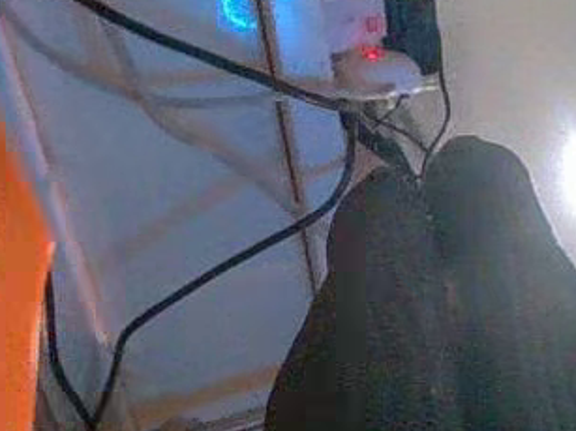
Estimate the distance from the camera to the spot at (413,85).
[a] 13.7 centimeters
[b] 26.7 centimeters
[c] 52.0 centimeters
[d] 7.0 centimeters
c
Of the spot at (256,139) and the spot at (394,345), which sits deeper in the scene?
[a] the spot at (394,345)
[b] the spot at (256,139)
b
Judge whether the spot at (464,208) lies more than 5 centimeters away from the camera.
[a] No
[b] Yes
b
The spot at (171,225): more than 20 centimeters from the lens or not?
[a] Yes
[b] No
a
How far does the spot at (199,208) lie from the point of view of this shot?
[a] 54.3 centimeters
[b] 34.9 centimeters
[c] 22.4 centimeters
a
